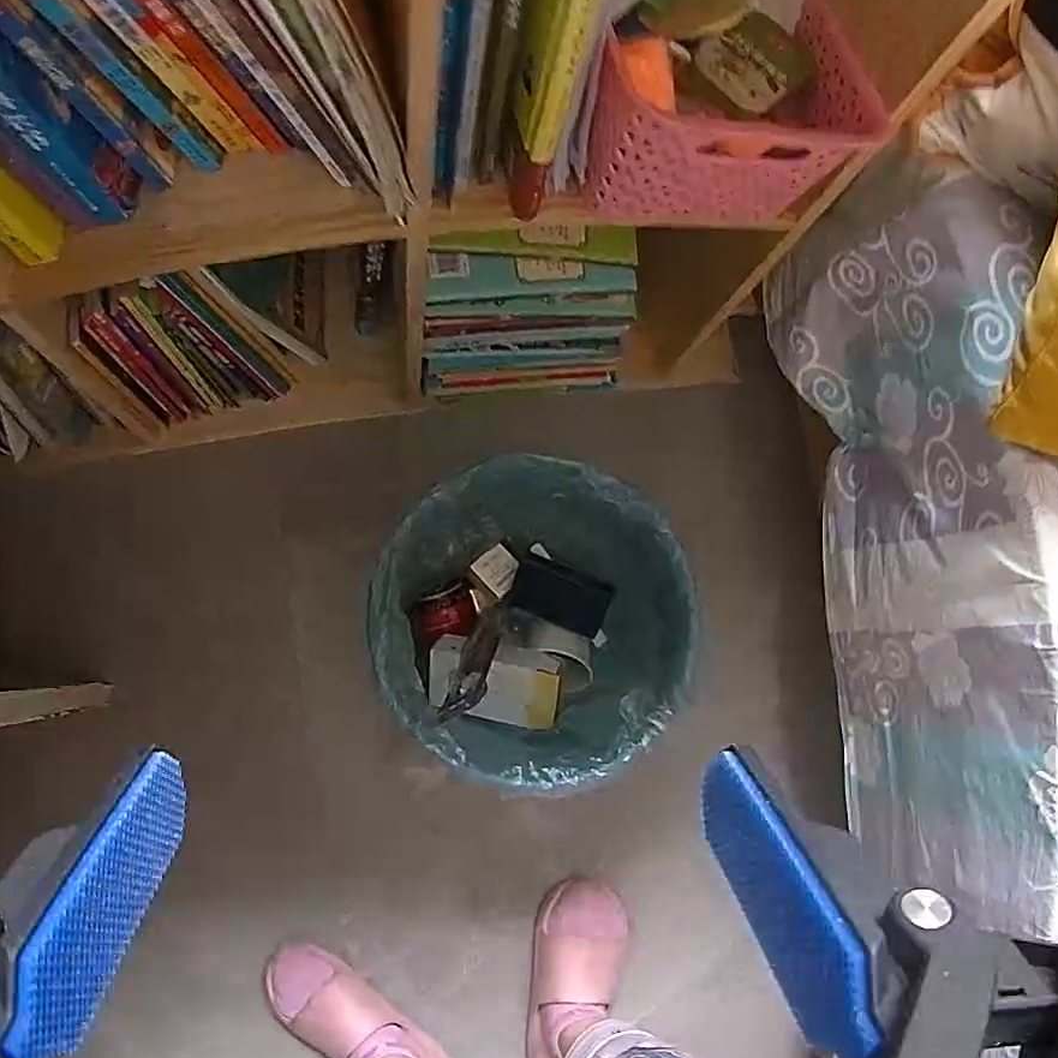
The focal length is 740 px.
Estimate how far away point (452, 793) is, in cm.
72.6
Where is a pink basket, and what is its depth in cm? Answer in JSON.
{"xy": [657, 165], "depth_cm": 36.0}
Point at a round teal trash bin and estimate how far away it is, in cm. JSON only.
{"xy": [597, 522], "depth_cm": 57.2}
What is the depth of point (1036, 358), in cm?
31.2
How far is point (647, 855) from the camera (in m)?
0.731
